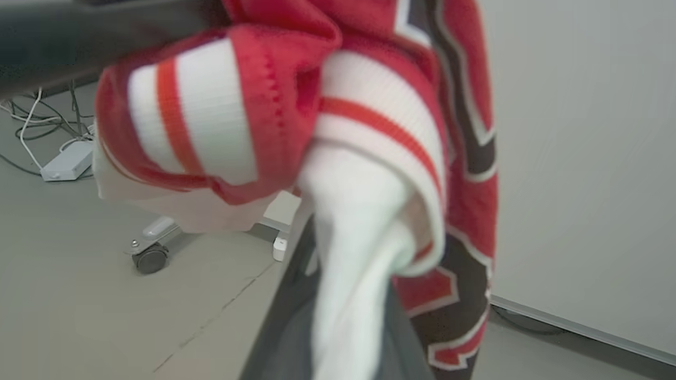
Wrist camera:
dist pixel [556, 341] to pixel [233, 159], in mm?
~777 millimetres.
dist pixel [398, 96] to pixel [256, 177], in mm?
~30 millimetres.
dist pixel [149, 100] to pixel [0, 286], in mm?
~957 millimetres.
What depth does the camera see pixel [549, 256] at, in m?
~0.593 metres.
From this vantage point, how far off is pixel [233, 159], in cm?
~6.9 centimetres.
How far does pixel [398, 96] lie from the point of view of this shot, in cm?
~7.5 centimetres.
